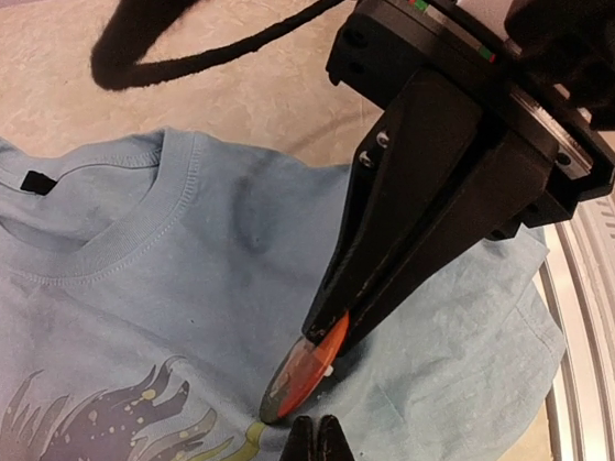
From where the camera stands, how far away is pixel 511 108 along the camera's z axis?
0.307 ft

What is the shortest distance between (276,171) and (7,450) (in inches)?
8.24

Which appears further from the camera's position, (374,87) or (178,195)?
(178,195)

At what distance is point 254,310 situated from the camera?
6.99 inches

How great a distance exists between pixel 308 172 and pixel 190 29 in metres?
0.208

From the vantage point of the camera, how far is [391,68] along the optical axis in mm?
107

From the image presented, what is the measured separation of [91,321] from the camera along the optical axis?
16.1cm

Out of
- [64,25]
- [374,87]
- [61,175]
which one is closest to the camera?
[374,87]

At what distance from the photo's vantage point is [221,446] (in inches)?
5.43

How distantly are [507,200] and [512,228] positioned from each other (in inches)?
2.16

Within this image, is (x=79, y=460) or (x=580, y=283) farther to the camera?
(x=580, y=283)

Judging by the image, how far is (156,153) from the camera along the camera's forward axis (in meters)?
0.217

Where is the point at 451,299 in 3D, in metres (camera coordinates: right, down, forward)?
(0.073, 0.035, 0.186)

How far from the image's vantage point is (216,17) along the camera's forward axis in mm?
333

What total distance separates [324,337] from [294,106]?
206mm

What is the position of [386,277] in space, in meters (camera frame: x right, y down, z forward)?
(0.020, 0.012, 0.098)

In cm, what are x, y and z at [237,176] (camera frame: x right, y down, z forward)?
(-3.9, -3.0, 21.4)

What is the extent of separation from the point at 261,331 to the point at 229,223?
6.0 centimetres

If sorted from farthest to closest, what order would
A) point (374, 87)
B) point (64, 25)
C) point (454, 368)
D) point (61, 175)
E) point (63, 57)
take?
point (64, 25) > point (63, 57) > point (61, 175) > point (454, 368) > point (374, 87)

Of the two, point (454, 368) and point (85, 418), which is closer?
point (85, 418)

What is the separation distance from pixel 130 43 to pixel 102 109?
0.309 ft

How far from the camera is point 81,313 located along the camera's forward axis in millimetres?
163

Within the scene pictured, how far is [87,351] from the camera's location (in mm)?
154
